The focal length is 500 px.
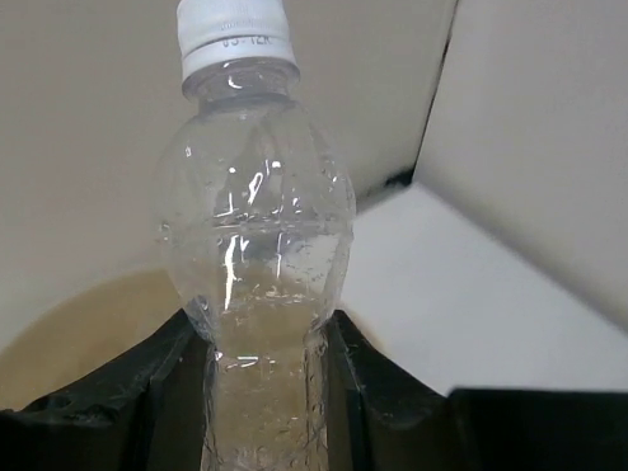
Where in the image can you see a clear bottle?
(254,234)

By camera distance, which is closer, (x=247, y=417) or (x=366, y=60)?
(x=247, y=417)

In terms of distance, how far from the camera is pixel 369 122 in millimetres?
646

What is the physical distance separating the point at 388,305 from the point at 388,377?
1.687ft

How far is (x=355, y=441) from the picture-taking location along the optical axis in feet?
0.238

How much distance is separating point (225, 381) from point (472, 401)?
0.095 meters

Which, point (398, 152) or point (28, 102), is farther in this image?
point (398, 152)

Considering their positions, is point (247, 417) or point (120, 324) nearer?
point (247, 417)

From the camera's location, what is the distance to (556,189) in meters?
0.613

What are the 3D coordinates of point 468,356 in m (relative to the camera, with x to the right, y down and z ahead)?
(0.170, 0.134, 0.553)

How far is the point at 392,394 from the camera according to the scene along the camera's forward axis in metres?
0.082

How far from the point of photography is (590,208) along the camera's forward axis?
587 millimetres

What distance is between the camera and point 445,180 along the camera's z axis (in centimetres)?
75.1

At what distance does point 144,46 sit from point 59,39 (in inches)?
2.55

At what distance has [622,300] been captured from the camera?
0.598 metres

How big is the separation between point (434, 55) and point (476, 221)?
0.779 ft

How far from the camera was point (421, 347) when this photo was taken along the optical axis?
55.7 cm

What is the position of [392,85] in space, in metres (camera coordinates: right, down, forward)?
(0.095, -0.184, 0.628)
